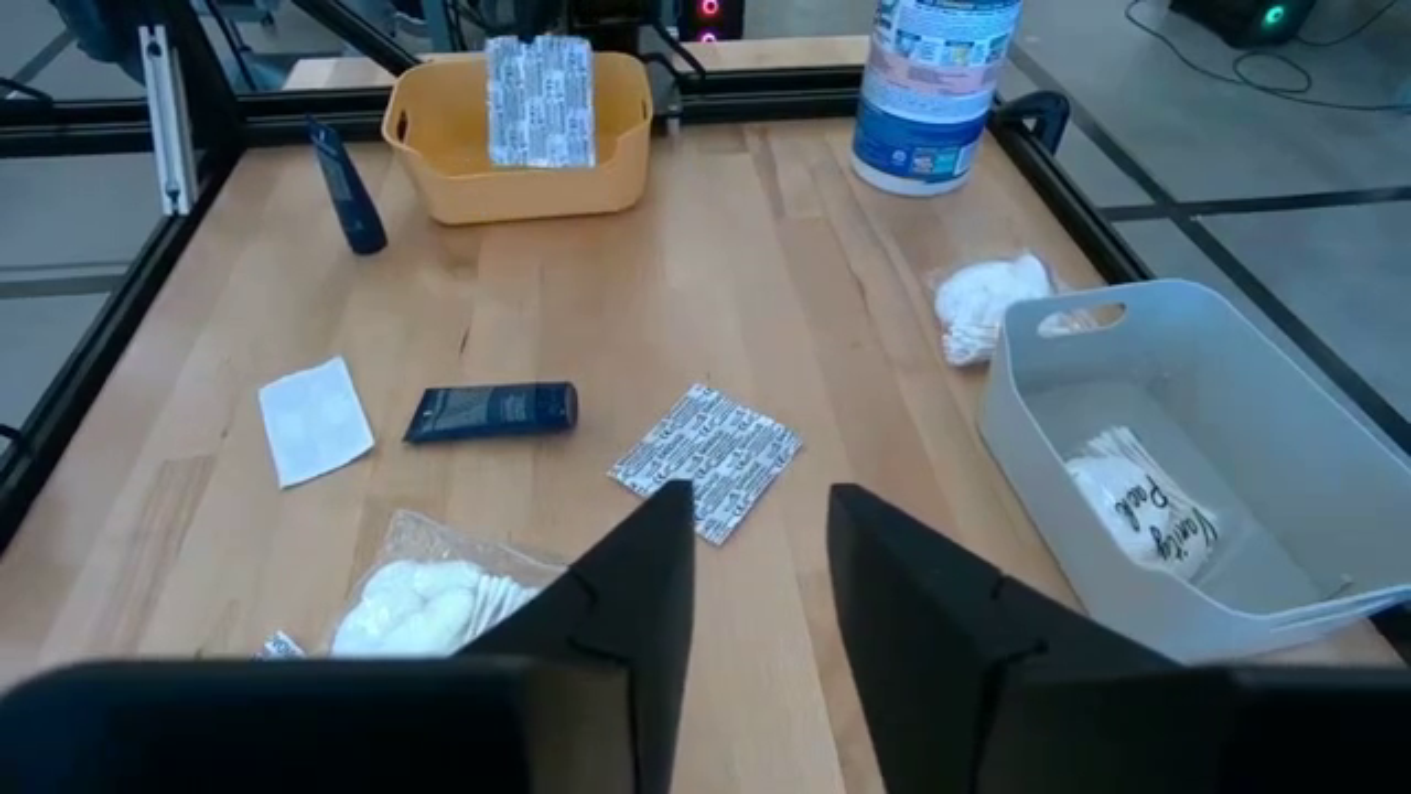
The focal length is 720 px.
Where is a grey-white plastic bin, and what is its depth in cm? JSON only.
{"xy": [1178, 373], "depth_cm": 44.2}
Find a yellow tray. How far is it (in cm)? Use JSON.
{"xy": [472, 190], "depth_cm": 55.1}
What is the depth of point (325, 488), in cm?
41.1
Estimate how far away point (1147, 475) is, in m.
0.393
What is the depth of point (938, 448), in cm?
43.7
